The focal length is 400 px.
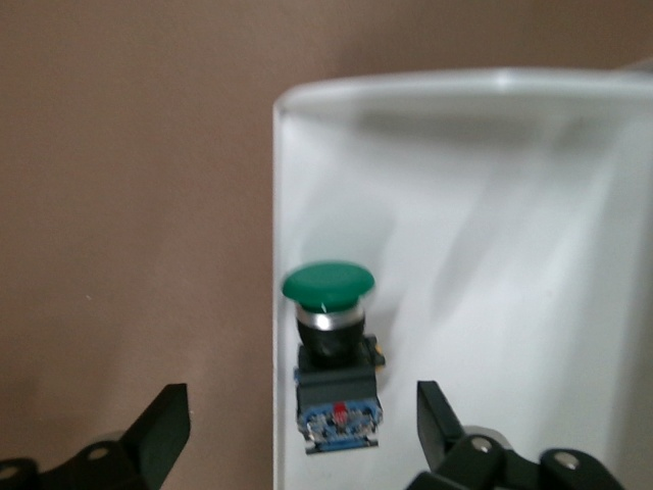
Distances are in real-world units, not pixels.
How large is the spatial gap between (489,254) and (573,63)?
0.134 metres

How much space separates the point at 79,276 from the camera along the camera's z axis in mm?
267

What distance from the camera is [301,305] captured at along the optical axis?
0.706ft

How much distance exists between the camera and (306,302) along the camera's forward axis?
21.1 centimetres

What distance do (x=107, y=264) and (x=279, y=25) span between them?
192mm

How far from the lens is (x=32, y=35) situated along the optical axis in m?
0.232

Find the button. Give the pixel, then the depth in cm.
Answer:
[329,348], 21.3 cm

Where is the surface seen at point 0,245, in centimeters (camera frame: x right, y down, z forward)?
(-21.7, -0.1, 25.9)

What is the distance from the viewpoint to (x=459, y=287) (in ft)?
0.894

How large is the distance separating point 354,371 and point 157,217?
0.529 feet

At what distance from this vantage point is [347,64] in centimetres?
24.6

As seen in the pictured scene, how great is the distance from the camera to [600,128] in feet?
0.776

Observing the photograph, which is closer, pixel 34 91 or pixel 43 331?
pixel 34 91

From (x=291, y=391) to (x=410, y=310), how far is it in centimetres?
10.4

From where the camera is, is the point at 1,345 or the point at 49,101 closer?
the point at 49,101

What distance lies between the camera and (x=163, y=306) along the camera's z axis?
10.85 inches

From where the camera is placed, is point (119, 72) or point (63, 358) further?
point (63, 358)

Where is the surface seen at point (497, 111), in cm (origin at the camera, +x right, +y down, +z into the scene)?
(10.4, -8.3, 24.2)
